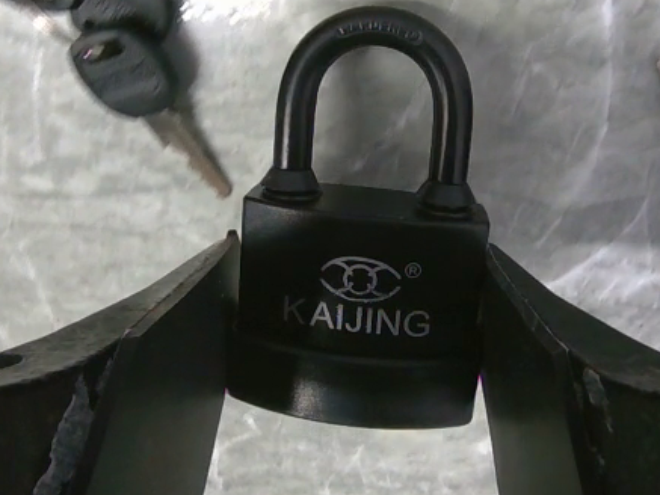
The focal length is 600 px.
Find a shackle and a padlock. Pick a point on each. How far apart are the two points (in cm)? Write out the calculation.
Shackle: pixel (390, 27), depth ≈ 11.5 cm
Padlock: pixel (357, 326), depth ≈ 11.9 cm
Difference across the image ≈ 5.9 cm
Depth difference = 11.9 - 11.5 = 0.4 cm
Total distance = √(difference across the image² + depth difference²) = √(5.9² + 0.4²) = 5.9 cm
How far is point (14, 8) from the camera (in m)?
0.140
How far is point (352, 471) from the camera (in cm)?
23.8
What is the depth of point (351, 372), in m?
0.117
